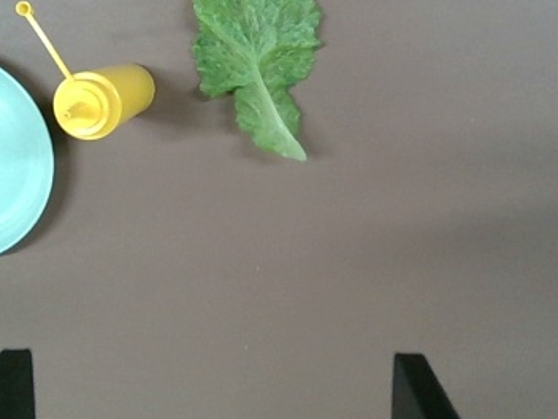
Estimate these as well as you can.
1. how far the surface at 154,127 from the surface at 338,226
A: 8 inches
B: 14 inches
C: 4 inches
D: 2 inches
A: 8 inches
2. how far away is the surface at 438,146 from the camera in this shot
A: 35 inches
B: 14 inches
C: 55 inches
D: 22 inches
D: 22 inches
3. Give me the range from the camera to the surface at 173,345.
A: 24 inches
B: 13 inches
A: 24 inches
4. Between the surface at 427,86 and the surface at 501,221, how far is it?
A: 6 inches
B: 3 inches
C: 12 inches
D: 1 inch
A: 6 inches
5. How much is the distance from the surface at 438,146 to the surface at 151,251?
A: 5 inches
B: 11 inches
B: 11 inches
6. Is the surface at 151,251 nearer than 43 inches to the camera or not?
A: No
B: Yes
B: Yes
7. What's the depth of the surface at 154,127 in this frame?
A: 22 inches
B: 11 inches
A: 22 inches
